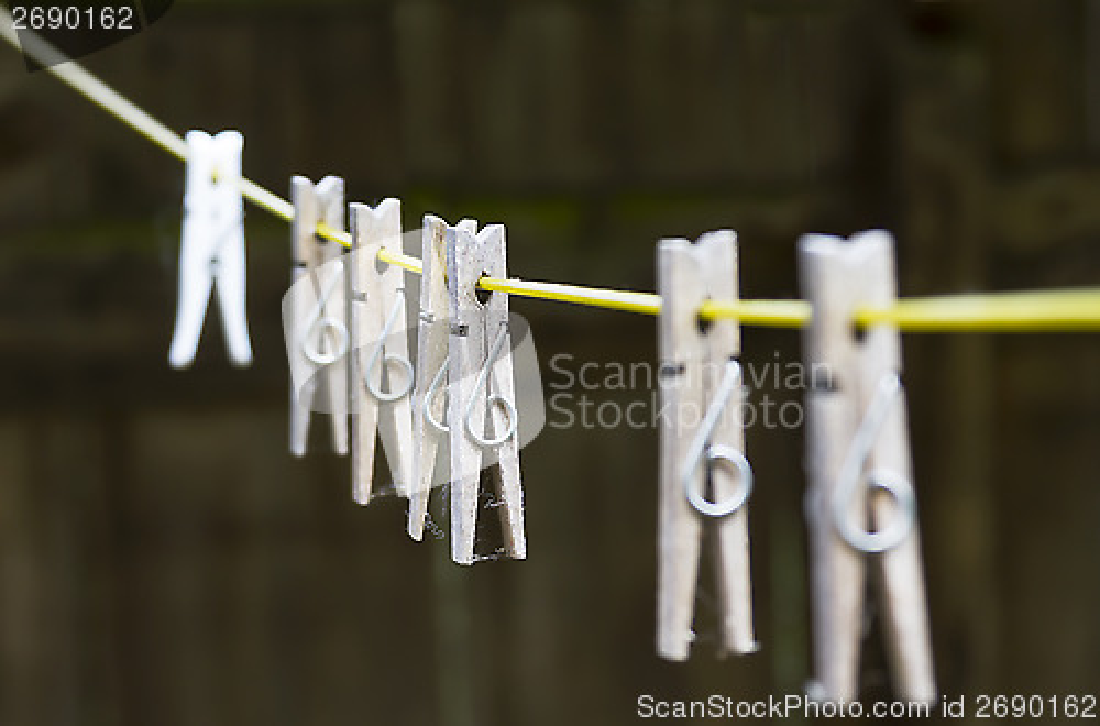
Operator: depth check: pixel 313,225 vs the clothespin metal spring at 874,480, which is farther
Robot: Pixel 313,225
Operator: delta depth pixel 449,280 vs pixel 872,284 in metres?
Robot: Around 0.072 m
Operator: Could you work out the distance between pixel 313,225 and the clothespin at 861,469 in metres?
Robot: Around 0.174 m
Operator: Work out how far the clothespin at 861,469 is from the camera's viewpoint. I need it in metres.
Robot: Around 0.275 m
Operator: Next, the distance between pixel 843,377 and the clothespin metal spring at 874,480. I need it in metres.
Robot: Around 0.017 m
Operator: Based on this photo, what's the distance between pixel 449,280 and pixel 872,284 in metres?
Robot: Around 0.100 m
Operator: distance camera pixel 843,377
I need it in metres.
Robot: Around 0.273 m
